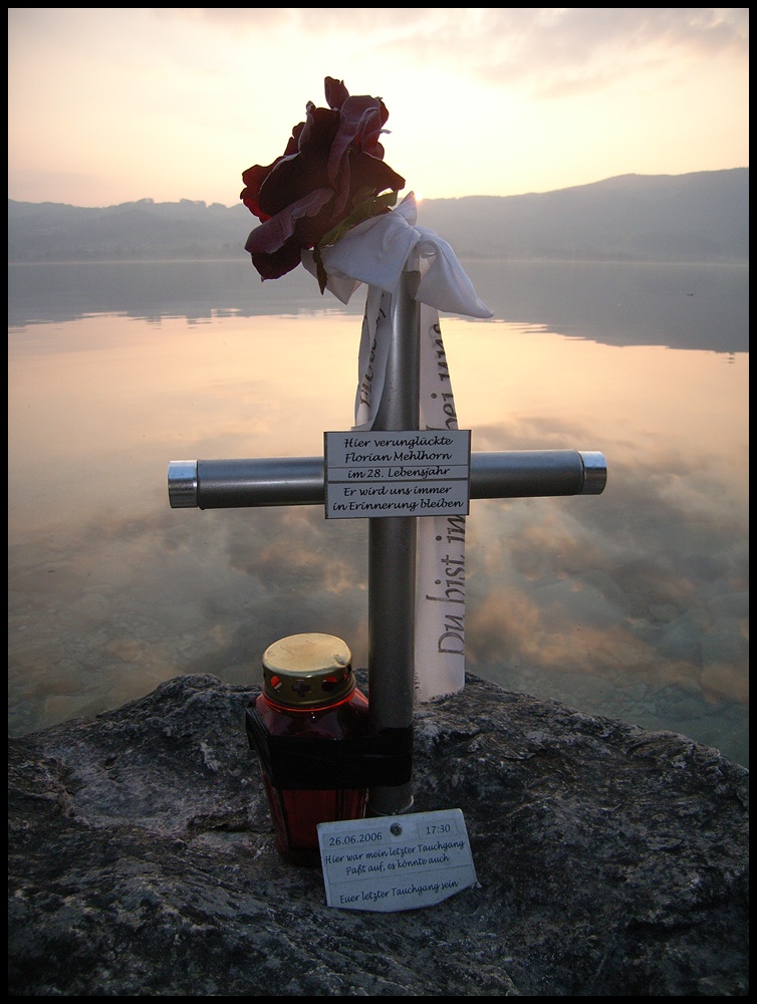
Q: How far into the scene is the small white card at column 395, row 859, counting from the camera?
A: around 29.6 inches
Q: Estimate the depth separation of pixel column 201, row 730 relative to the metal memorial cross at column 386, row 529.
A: around 6.4 inches
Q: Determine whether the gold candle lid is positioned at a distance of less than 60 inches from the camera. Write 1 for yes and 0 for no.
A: 1
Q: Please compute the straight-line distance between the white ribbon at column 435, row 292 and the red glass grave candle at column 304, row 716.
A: around 12.4 inches
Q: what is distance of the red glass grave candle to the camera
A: around 29.8 inches
